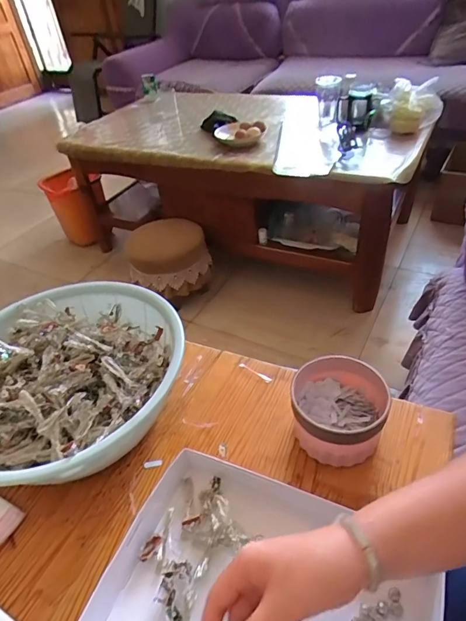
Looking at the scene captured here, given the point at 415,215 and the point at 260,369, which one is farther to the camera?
the point at 415,215

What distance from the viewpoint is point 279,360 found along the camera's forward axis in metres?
1.406

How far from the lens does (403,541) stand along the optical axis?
0.304 m

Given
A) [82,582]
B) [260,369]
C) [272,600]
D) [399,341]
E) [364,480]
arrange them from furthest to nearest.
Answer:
[399,341]
[260,369]
[364,480]
[82,582]
[272,600]

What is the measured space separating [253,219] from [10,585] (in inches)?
49.23

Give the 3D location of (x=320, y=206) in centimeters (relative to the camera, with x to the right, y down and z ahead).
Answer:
(28.7, -34.0, 135.0)

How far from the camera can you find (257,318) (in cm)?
151.5

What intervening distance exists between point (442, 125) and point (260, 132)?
110.4 cm

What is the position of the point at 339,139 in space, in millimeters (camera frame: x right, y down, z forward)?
(356, -571, 1384)

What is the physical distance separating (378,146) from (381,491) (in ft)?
4.181

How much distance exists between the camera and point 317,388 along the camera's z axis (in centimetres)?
54.9

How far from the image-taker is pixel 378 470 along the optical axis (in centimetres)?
50.4

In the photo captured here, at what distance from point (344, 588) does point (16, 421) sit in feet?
1.374

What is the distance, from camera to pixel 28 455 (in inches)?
18.83

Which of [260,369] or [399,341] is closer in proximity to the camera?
[260,369]

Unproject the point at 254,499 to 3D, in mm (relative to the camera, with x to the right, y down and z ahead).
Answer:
(25, 219, 480)

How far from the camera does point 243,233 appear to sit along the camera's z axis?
5.026 ft

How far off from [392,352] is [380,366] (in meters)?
0.086

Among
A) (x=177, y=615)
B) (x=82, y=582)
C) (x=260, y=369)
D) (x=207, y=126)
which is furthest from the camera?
(x=207, y=126)

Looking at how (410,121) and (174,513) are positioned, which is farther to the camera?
(410,121)

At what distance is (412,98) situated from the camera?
1.556 m

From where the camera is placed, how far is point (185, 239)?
1565mm

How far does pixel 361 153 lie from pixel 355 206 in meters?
0.199
